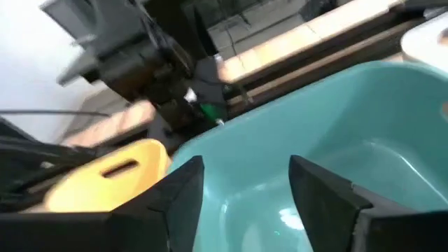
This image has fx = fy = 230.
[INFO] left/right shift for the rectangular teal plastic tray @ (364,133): 111 mm to the right
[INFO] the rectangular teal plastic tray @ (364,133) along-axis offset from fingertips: 92 mm
